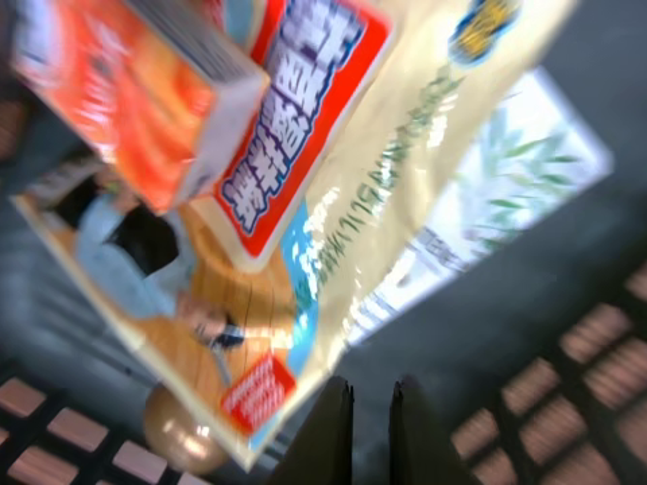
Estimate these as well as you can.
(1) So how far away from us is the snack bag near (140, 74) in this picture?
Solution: 12.1 cm
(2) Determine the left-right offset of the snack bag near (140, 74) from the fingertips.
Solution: left by 6.1 cm
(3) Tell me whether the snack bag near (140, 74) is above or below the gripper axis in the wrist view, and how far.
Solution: up by 6.1 cm
